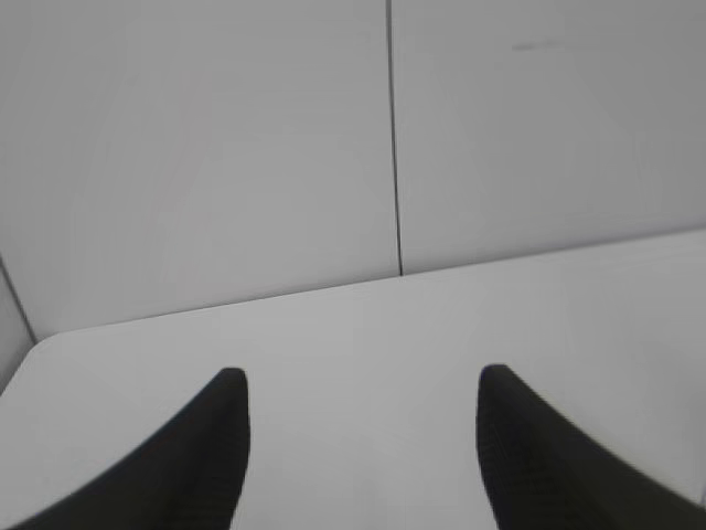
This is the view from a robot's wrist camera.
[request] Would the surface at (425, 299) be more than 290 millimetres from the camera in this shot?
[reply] yes
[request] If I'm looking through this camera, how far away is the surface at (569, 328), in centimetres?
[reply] 49.5 centimetres
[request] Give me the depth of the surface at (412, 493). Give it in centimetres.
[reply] 36.0 centimetres
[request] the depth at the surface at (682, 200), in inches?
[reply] 25.0 inches
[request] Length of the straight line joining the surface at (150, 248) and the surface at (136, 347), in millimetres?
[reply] 101 millimetres
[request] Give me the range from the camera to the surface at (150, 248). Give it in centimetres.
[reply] 56.6 centimetres
